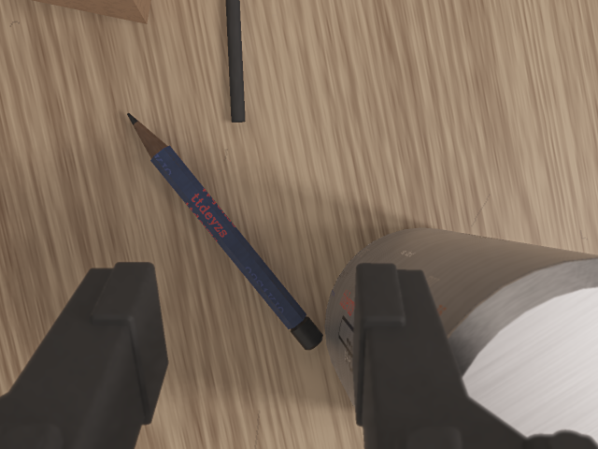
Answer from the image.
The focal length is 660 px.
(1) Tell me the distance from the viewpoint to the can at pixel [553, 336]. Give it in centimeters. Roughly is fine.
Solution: 11 centimeters.
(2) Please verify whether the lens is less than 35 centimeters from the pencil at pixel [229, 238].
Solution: Yes.
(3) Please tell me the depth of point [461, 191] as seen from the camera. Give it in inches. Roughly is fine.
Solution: 9 inches.
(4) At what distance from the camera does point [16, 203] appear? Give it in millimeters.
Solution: 217 millimeters.
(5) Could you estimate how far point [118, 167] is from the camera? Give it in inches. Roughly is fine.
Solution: 9 inches.
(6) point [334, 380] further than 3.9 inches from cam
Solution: Yes.
